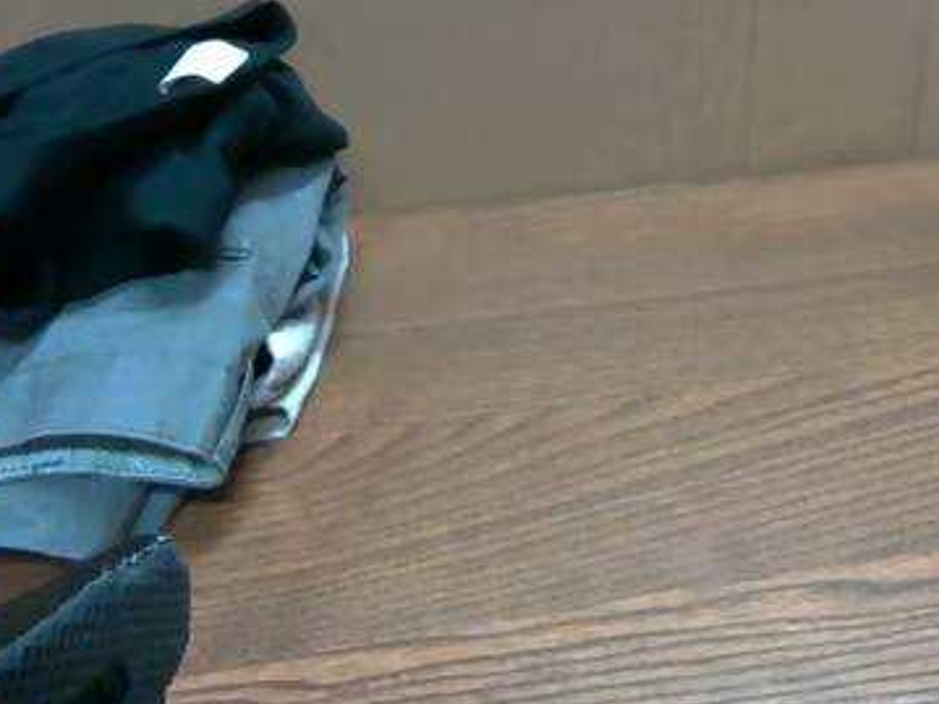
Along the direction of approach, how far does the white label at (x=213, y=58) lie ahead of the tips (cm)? 29.9 centimetres
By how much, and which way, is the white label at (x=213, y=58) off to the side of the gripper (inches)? Left: 6.5 inches
